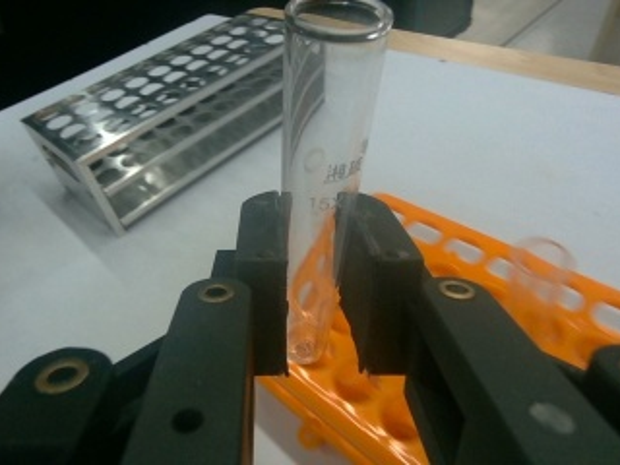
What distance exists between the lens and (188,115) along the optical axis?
1.099ft

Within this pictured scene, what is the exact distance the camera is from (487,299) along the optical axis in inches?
2.92

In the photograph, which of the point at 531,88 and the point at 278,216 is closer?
the point at 278,216

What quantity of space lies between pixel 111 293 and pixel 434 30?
5.922 feet

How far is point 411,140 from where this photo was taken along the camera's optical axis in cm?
36.8

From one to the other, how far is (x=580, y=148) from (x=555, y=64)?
0.620ft

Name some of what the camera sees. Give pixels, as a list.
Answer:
- clear glass tube [326, 165]

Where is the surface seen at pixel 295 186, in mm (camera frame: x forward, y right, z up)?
(80, -3, 9)

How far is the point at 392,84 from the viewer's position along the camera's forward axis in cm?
44.0

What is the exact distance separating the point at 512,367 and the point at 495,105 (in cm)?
38.8

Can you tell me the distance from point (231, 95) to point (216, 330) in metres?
0.327

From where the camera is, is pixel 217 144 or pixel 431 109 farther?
pixel 431 109

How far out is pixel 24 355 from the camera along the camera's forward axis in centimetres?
24.8

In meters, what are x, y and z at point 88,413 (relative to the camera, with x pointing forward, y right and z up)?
(0.050, -0.027, -0.022)

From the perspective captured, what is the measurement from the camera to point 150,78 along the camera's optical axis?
0.337m

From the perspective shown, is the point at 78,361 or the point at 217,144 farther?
the point at 217,144

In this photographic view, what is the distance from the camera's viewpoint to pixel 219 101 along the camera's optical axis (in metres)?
0.350

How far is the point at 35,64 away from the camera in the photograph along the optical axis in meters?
0.781
